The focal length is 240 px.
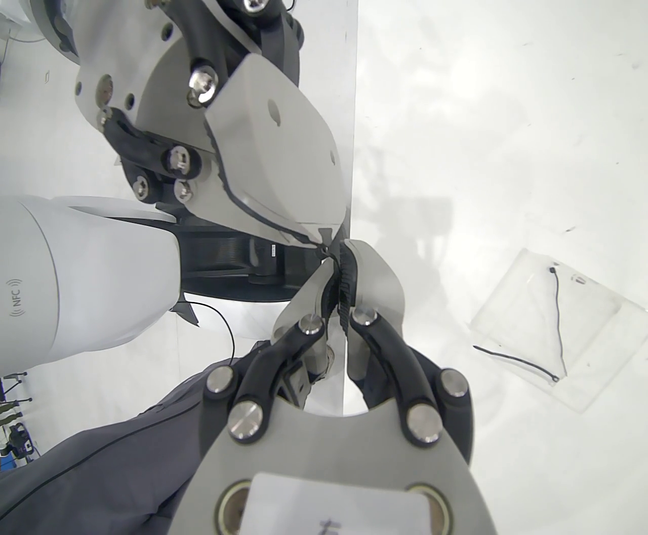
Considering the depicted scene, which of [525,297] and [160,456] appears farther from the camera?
[160,456]

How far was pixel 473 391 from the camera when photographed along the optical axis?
0.230 metres

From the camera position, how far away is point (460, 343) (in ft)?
0.759

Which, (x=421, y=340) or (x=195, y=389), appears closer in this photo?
(x=421, y=340)

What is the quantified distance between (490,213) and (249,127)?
0.731 ft

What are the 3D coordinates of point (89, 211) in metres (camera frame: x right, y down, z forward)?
(-0.348, -0.062, 0.328)

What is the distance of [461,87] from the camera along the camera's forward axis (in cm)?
21.2

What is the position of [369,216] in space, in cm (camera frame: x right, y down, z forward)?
(4.6, -4.0, 25.7)

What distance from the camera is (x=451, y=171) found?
0.729 ft

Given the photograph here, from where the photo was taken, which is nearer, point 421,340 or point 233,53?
point 233,53

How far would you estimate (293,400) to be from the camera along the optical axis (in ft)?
0.252

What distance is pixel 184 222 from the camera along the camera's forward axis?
82.8 cm

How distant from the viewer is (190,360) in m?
1.620

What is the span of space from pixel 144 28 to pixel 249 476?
130 mm

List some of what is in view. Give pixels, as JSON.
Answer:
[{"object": "black zip tie", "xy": [558, 323]}, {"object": "clear flat tray", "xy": [597, 323]}]

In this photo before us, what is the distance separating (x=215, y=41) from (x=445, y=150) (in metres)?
0.215

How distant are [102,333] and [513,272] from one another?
0.509 metres

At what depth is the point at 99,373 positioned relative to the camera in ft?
7.106
